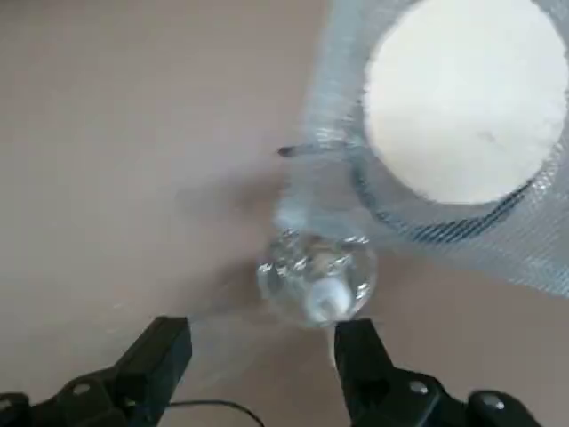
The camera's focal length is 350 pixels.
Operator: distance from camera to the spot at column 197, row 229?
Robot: About 26.9 centimeters
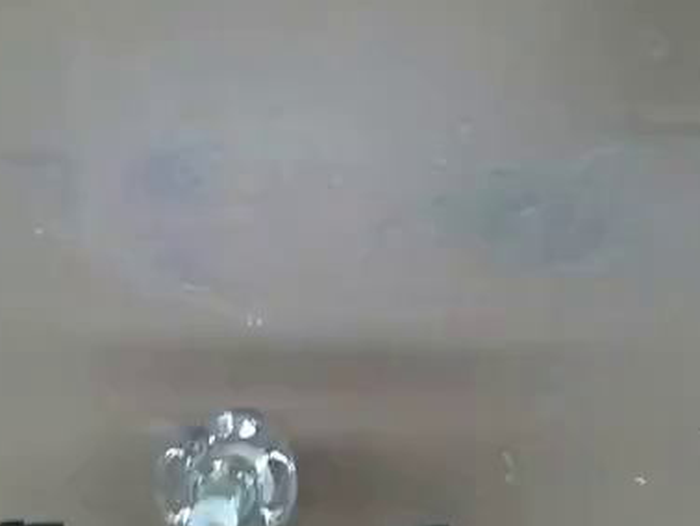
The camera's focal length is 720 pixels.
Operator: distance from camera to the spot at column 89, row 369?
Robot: About 41.1 centimeters
